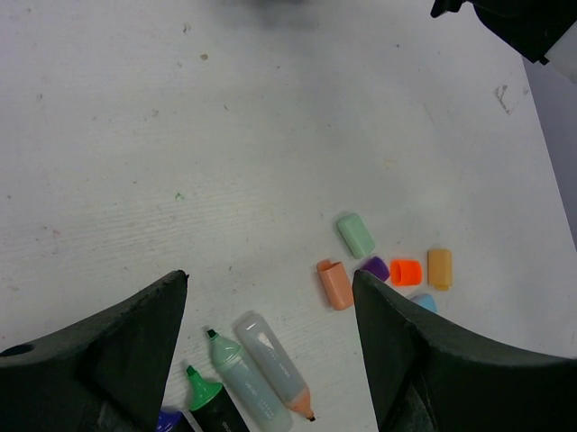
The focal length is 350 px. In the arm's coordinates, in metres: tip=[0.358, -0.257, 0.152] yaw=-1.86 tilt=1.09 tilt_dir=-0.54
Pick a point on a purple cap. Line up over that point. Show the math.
Purple cap: at (375, 265)
Where the gripper would land: (200, 281)
Offset right in the picture ≈ 0.164 m
Offset up in the picture ≈ 0.016 m
Picture right, in the arm's axes = (cos(yaw), sin(yaw)) = (cos(-1.86), sin(-1.86)) = (-0.285, -0.958)
Picture up, in the arm's axes = (-sin(yaw), cos(yaw)) = (0.958, -0.285)
Move = offset right × picture right + offset up × picture up = 0.164 × (-0.285, -0.958) + 0.016 × (0.958, -0.285) = (-0.031, -0.162) m
New position = tip + move = (0.358, -0.257) + (-0.031, -0.162) = (0.327, -0.419) m
Distance to move = √((-0.031)² + (-0.162)²) = 0.165 m
Lined up already (within 0.02 m)? 0.165 ≥ 0.02, so no
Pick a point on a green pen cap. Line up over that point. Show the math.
Green pen cap: at (205, 391)
Where the gripper would land: (200, 281)
Offset right in the picture ≈ 0.004 m
Offset up in the picture ≈ -0.077 m
Picture right, in the arm's axes = (cos(yaw), sin(yaw)) = (cos(-1.86), sin(-1.86)) = (-0.285, -0.958)
Picture up, in the arm's axes = (-sin(yaw), cos(yaw)) = (0.958, -0.285)
Move = offset right × picture right + offset up × picture up = 0.004 × (-0.285, -0.958) + (-0.077) × (0.958, -0.285) = (-0.075, 0.018) m
New position = tip + move = (0.358, -0.257) + (-0.075, 0.018) = (0.283, -0.239) m
Distance to move = √((-0.075)² + 0.018²) = 0.077 m
Lined up already (within 0.02 m)? 0.077 ≥ 0.02, so no
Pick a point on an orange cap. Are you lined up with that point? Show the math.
Orange cap: at (406, 270)
Where the gripper would land: (200, 281)
Offset right in the picture ≈ 0.203 m
Offset up in the picture ≈ 0.013 m
Picture right, in the arm's axes = (cos(yaw), sin(yaw)) = (cos(-1.86), sin(-1.86)) = (-0.285, -0.958)
Picture up, in the arm's axes = (-sin(yaw), cos(yaw)) = (0.958, -0.285)
Move = offset right × picture right + offset up × picture up = 0.203 × (-0.285, -0.958) + 0.013 × (0.958, -0.285) = (-0.045, -0.198) m
New position = tip + move = (0.358, -0.257) + (-0.045, -0.198) = (0.313, -0.455) m
Distance to move = √((-0.045)² + (-0.198)²) = 0.203 m
Lined up (within 0.02 m)? 0.203 ≥ 0.02, so no
